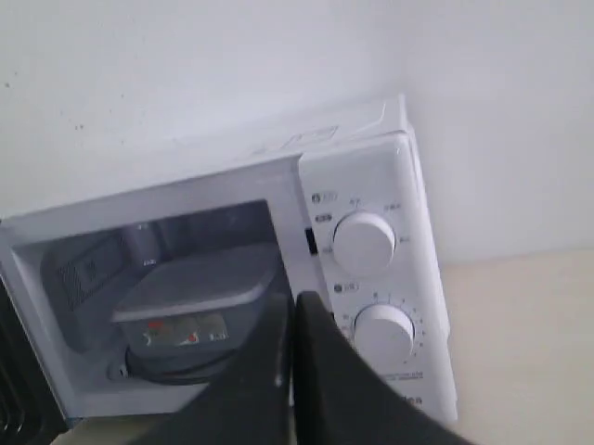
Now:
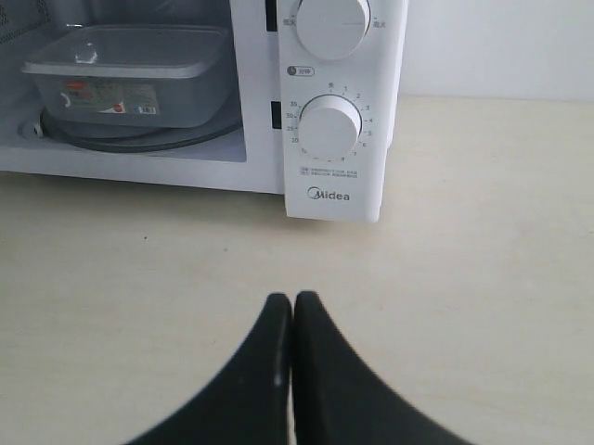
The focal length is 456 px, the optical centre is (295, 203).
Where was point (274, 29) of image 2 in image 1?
[316, 252]
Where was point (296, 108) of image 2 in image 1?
[349, 320]
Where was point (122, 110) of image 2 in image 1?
[196, 340]
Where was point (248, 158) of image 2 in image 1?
hidden
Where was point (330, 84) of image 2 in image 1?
[375, 294]
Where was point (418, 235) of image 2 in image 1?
[507, 429]
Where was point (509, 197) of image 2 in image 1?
[593, 365]
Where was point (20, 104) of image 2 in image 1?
[108, 346]
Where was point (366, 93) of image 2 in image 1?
[409, 297]
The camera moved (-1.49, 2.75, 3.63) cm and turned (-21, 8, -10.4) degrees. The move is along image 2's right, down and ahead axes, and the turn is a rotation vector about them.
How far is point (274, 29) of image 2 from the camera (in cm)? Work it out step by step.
Same point in image 1: (316, 252)
Lens distortion: small
Without the rotation = (316, 252) rotated by (21, -8, 10.4) degrees = (258, 80)
Parallax in y = 80 - 29 = 51 px
Pixels from centre = 80 - 203 = -123 px
Depth = (focal length × move down - pixels from centre × move ahead) / parallax = (456 × 2.75 - (-123) × 3.63) / 51 = (1254 - (-446.49)) / 51 = 1700.49 / 51 = 33.3 cm
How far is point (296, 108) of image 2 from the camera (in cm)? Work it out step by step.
Same point in image 1: (349, 320)
Lens distortion: small
Without the rotation = (349, 320) rotated by (21, -8, 10.4) degrees = (278, 152)
Parallax in y = 152 - 108 = 44 px
Pixels from centre = 152 - 203 = -51 px
Depth = (focal length × move down - pixels from centre × move ahead) / parallax = (456 × 2.75 - (-51) × 3.63) / 44 = (1254 - (-185.13)) / 44 = 1439.13 / 44 = 32.7 cm
